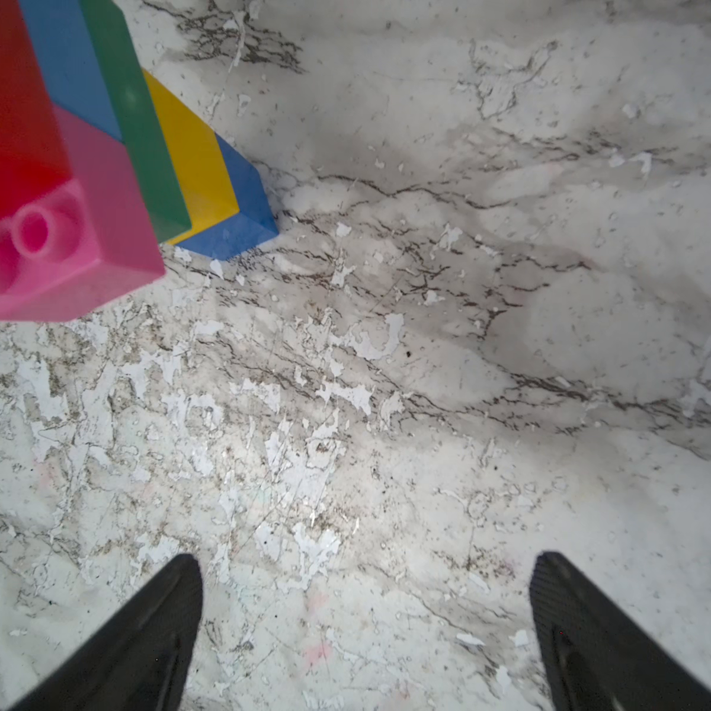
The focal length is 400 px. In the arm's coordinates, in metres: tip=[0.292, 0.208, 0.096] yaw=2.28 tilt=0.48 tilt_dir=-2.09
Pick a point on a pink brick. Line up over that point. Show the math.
Pink brick: pixel (70, 253)
Going straight down, the gripper lands at: (392, 469)
Gap right in the picture ≈ -0.047 m
Gap up in the picture ≈ 0.068 m
Picture right, in the arm's axes = (cos(yaw), sin(yaw)) = (cos(2.28), sin(2.28)) = (-0.651, 0.759)
Picture up, in the arm's axes = (-sin(yaw), cos(yaw)) = (-0.759, -0.651)
Move = gap right · picture right + gap up · picture up = -0.047 · (-0.651, 0.759) + 0.068 · (-0.759, -0.651) = (-0.021, -0.080) m
Target = tip + move = (0.292, 0.208) + (-0.021, -0.080) = (0.271, 0.128) m
Length of the move = √((-0.021)² + (-0.080)²) = 0.083 m
Lined up to begin with (within 0.02 m)? 0.083 ≥ 0.02, so no
